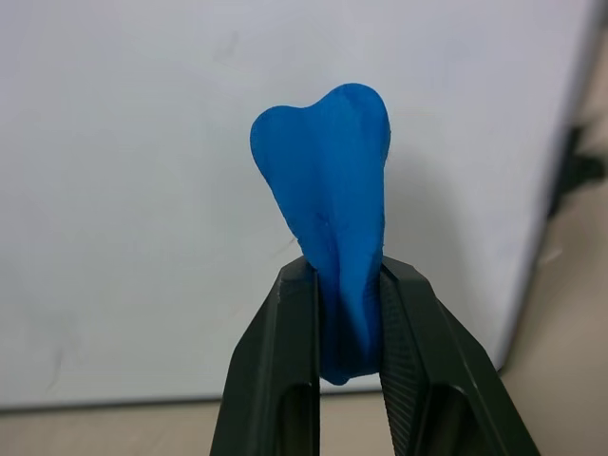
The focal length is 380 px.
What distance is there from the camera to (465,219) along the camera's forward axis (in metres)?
0.154

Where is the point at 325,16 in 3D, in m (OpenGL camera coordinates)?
(0.009, 0.069, -0.122)

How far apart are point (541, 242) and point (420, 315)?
0.122 meters

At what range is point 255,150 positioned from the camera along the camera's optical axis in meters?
0.096

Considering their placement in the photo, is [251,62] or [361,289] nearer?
[361,289]

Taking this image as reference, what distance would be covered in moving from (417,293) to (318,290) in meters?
0.021

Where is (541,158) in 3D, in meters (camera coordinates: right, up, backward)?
(0.093, 0.027, -0.143)

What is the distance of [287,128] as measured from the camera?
9.5cm

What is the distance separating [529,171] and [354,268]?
0.348 feet

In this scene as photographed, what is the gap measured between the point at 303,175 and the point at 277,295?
3.1cm

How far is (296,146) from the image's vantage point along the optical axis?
0.305ft

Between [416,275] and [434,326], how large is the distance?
1.6 cm

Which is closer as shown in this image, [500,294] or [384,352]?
[384,352]

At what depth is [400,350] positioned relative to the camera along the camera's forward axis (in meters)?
0.069

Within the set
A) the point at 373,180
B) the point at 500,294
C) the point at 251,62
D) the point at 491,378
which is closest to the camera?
the point at 491,378

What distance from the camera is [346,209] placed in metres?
0.085

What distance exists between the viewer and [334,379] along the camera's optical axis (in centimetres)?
8.5

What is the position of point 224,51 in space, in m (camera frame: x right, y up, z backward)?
(-0.025, 0.060, -0.126)

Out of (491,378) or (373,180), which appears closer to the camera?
(491,378)

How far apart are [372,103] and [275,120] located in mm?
25

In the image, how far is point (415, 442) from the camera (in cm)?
6.6

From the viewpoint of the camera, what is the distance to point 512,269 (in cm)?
16.6

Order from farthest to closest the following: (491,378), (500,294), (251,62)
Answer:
1. (500,294)
2. (251,62)
3. (491,378)
